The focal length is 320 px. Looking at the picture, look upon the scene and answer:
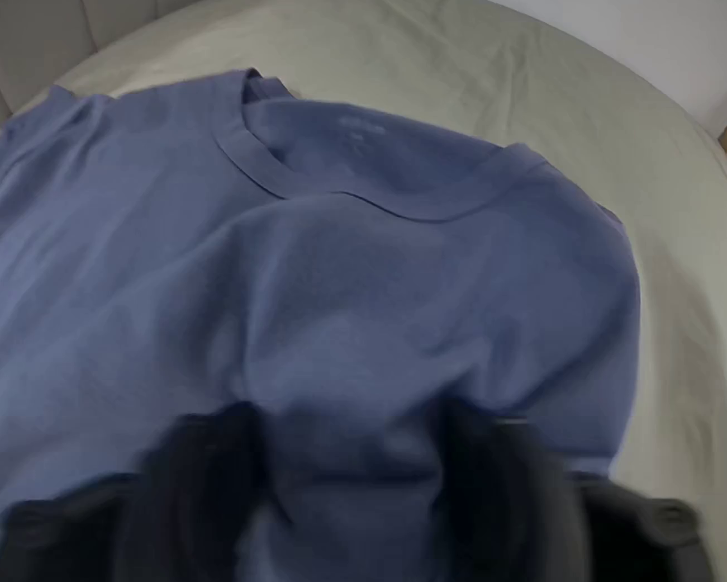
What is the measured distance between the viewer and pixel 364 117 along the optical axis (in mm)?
182

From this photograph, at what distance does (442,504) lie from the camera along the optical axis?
0.110m

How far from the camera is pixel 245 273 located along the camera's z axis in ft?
0.469

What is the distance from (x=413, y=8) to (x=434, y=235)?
44.2 cm

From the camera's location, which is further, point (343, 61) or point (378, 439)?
point (343, 61)

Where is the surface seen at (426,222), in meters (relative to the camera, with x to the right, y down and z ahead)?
(0.033, -0.036, 0.161)

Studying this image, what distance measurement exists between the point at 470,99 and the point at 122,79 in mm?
323

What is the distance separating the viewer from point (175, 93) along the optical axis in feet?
0.647

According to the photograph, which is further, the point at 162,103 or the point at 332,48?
the point at 332,48

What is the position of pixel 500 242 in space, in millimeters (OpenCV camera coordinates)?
(72, -25, 157)

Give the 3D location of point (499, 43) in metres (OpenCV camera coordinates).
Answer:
(0.183, -0.318, 0.307)

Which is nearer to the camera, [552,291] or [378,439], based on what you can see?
[378,439]

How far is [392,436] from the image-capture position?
0.115 meters

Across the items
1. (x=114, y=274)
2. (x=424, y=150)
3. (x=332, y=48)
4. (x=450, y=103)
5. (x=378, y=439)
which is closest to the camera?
(x=378, y=439)

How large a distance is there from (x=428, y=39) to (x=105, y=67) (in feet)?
1.226

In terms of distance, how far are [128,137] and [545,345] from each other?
0.303 metres

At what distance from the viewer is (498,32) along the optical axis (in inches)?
13.52

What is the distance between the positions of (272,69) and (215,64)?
0.197 feet

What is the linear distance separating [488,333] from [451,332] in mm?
19

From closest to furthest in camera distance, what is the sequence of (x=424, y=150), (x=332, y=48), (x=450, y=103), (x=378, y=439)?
1. (x=378, y=439)
2. (x=424, y=150)
3. (x=450, y=103)
4. (x=332, y=48)

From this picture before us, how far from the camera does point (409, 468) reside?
0.115 m

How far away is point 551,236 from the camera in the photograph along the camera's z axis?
0.497ft

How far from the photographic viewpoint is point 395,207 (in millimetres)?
165
